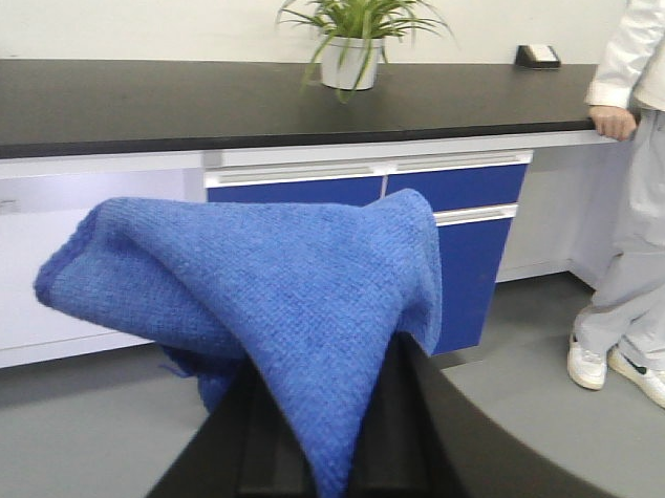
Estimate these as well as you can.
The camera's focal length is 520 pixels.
From where the picture was taken, the spot at pixel (114, 350) is about 1.55 metres away.
Depth comparison of the spot at pixel (163, 445) and the spot at pixel (33, 151): the farther is the spot at pixel (163, 445).
The spot at pixel (89, 403) has a depth from the camera of 1.38 metres.
As the crow flies, the spot at pixel (163, 445) to the spot at pixel (33, 151) is 0.77 metres.
